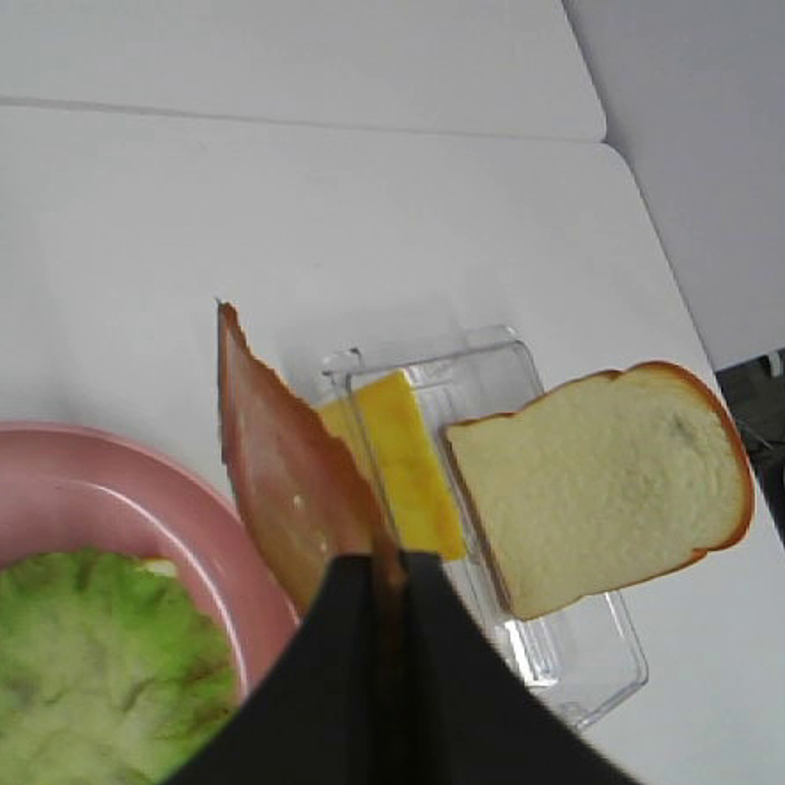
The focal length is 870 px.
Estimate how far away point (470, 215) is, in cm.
56.2
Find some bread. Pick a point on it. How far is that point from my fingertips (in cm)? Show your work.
Where the fingertips would meet: at (377, 616), depth ≈ 12.1 cm
Bread: at (606, 486), depth ≈ 42.5 cm
Ahead = object depth - fingertip depth = 42.5 - 12.1 = 30.4 cm
Right of the fingertips ≈ 11.1 cm
Down from the fingertips ≈ 1.7 cm
Straight-line distance = sqrt(ahead^2 + right^2 + down^2) = sqrt(30.4^2 + 11.1^2 + 1.7^2) = 32.4 cm
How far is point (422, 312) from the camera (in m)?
0.502
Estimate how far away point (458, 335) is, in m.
0.514
